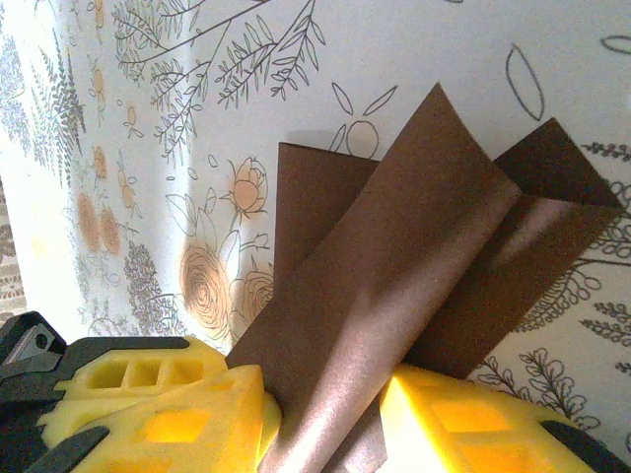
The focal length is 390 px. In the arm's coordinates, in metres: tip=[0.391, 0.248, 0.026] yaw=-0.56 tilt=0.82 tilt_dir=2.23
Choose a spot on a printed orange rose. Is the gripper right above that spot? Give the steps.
Printed orange rose: at (202, 273)
Spot straight below the gripper: (336, 375)
Error right in the picture ≈ -0.077 m
Error up in the picture ≈ 0.010 m
Picture right, in the arm's axes = (cos(yaw), sin(yaw)) = (cos(-0.56), sin(-0.56)) = (0.847, -0.531)
Picture up, in the arm's axes = (-sin(yaw), cos(yaw)) = (0.531, 0.847)
Move = error right × picture right + error up × picture up = -0.077 × (0.847, -0.531) + 0.010 × (0.531, 0.847) = (-0.060, 0.049) m
Target = tip + move = (0.391, 0.248) + (-0.060, 0.049) = (0.331, 0.297) m
Distance to move = √((-0.060)² + 0.049²) = 0.077 m
Lined up (within 0.02 m)? 0.077 ≥ 0.02, so no
